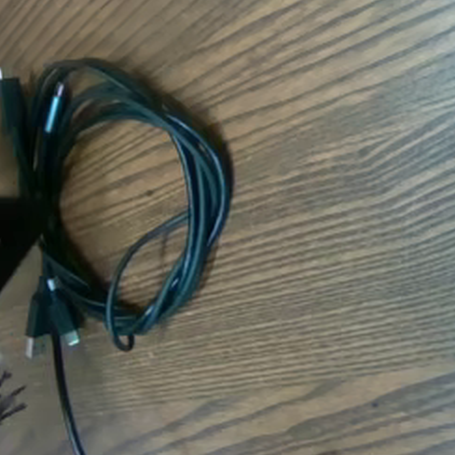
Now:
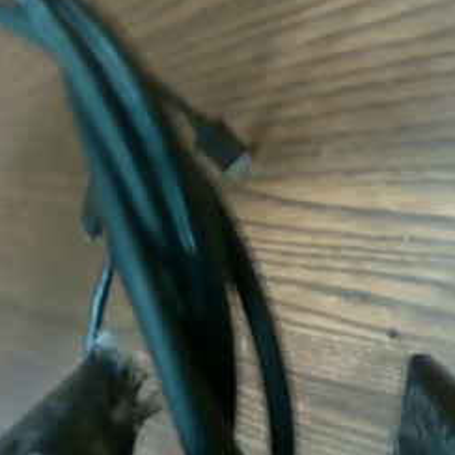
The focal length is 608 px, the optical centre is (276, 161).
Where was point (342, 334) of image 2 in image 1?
[127, 211]
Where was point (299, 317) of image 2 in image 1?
[104, 215]
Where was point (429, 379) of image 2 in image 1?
on the gripper
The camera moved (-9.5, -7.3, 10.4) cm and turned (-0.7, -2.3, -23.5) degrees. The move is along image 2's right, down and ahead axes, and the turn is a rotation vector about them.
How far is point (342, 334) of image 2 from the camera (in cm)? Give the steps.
Same point in image 1: (127, 211)
Lens distortion: small
With the camera's turn undone = (127, 211) rotated by (0.7, 2.3, 23.5) degrees = (146, 145)
Shift in x = 146 - 342 = -196 px
Pixels from centre = 146 - 276 = -130 px
Depth = (focal length * move right - pixels from centre * move ahead) / shift = (608 * (-9.5) - (-130) * 10.4) / (-196) = (-5776 - (-1352)) / (-196) = -4424 / (-196) = 22.6 cm
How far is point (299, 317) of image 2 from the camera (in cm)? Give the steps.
Same point in image 1: (104, 215)
Lens distortion: small
With the camera's turn undone = (104, 215) rotated by (0.7, 2.3, 23.5) degrees = (124, 140)
Shift in y = 140 - 317 = -177 px
Pixels from centre = 140 - 161 = -21 px
Depth = (focal length * move down - pixels from centre * move ahead) / shift = (608 * (-7.3) - (-21) * 10.4) / (-177) = (-4438.4 - (-218.4)) / (-177) = -4220 / (-177) = 23.8 cm
